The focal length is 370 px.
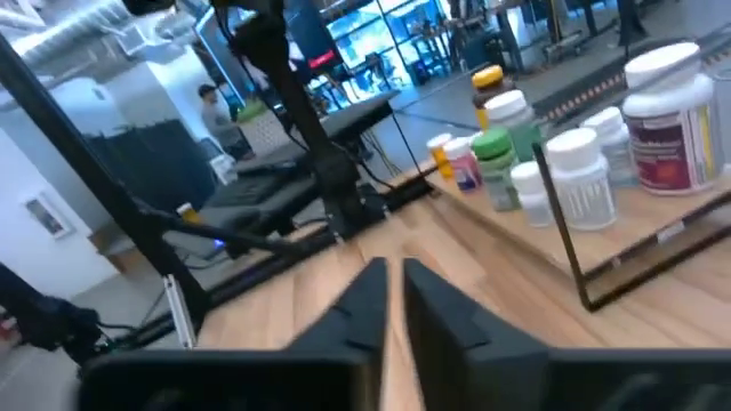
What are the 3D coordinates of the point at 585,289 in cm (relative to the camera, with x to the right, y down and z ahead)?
(20.3, 7.4, 33.4)

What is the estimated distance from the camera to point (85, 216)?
4.532m

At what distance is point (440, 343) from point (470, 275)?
16.84 inches

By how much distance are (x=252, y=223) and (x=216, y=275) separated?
0.519 feet

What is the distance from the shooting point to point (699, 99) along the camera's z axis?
310mm

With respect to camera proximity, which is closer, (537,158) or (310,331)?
(310,331)

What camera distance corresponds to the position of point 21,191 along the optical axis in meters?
4.209

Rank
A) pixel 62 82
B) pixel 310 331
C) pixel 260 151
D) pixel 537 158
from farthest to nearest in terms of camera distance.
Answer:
pixel 62 82 → pixel 260 151 → pixel 537 158 → pixel 310 331

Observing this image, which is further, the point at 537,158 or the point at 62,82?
the point at 62,82

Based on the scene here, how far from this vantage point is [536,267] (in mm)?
429

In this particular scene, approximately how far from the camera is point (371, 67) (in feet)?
15.655

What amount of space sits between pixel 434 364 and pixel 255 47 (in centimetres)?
59.0

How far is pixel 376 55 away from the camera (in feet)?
15.555

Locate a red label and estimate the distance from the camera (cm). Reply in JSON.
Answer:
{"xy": [669, 126], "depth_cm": 32.4}

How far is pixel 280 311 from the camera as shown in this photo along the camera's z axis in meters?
0.613

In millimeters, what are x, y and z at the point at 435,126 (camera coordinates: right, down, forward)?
(801, -895, 4056)

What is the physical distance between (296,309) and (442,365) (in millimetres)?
557

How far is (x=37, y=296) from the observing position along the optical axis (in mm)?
670
